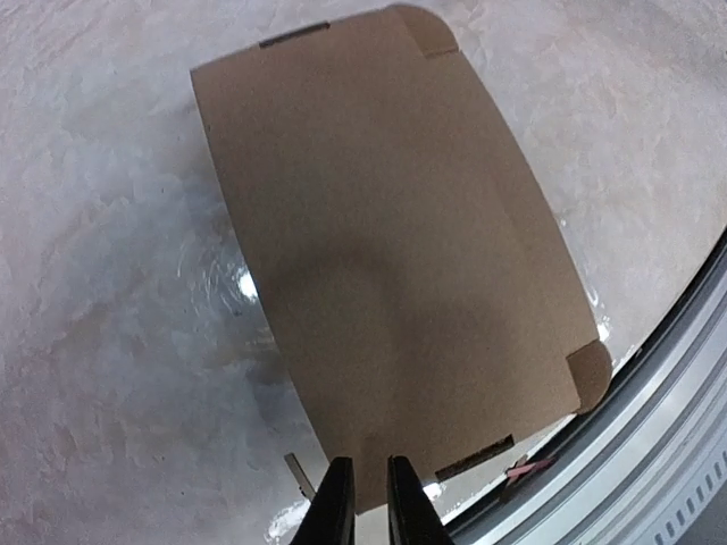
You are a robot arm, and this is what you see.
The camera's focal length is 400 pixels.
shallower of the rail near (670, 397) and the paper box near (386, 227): paper box
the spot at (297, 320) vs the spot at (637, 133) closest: spot at (297, 320)
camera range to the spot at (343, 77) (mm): 138
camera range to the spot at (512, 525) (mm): 170
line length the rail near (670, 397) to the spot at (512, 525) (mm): 121
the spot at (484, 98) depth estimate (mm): 140
